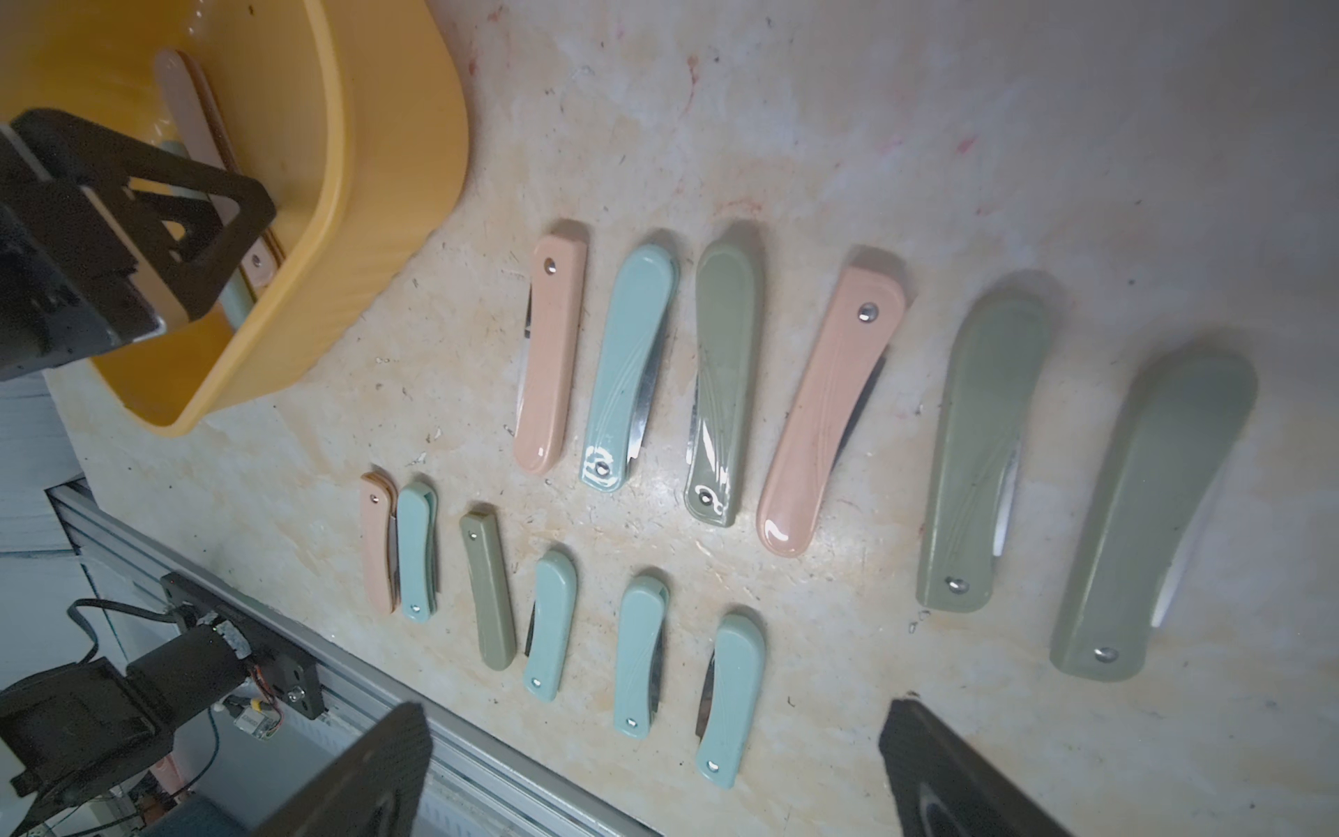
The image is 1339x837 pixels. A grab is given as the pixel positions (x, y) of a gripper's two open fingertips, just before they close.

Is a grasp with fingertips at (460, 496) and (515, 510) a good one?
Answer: No

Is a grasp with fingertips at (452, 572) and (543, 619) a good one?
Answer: No

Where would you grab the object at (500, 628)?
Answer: [[462, 585], [530, 601]]

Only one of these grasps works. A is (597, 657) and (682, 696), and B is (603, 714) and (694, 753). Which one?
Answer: A

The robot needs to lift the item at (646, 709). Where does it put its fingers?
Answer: [[604, 635], [679, 680]]

